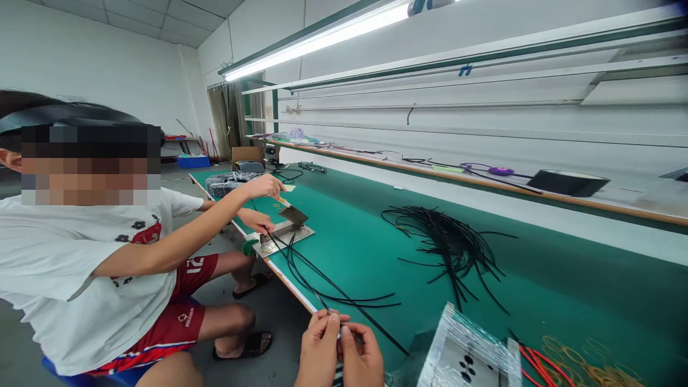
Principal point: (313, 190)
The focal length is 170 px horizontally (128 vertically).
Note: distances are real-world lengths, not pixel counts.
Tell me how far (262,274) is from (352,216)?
0.891 metres

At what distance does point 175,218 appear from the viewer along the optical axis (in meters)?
0.678

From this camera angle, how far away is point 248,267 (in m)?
0.996

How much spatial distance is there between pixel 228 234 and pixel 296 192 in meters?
1.203

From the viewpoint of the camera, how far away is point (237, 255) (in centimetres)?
90.7

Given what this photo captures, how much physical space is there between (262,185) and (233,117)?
3921 millimetres

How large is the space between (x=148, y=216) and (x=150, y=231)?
67 millimetres

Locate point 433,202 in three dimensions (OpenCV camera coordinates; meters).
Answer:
(0.838, 0.113, 1.173)

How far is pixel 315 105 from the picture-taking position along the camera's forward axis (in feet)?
5.658

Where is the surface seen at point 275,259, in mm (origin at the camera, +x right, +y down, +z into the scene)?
(-133, 323, 584)

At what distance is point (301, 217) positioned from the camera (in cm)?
69.5

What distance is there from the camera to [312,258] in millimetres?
587

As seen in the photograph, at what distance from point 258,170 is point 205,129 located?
4.355m

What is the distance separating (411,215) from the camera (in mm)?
954

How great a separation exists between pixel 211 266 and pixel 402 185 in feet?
5.043

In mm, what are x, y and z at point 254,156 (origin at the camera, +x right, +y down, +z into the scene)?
(-527, -398, 1478)

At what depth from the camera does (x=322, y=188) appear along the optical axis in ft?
4.203

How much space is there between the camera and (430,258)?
62.3cm
